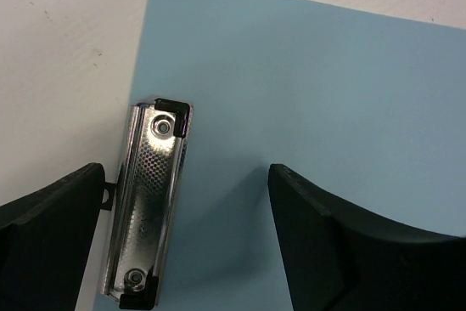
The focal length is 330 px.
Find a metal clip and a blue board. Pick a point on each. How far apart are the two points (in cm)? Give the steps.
Metal clip: pixel (151, 207), depth ≈ 14.5 cm
Blue board: pixel (305, 71), depth ≈ 15.5 cm
Difference across the image ≈ 9.4 cm
Depth difference = 15.5 − 14.5 = 1.0 cm
Total distance = √(difference across the image² + depth difference²) = √(9.4² + 1.0²) = 9.5 cm
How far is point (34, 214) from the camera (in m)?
0.089
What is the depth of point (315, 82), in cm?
15.5
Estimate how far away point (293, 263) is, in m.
0.112
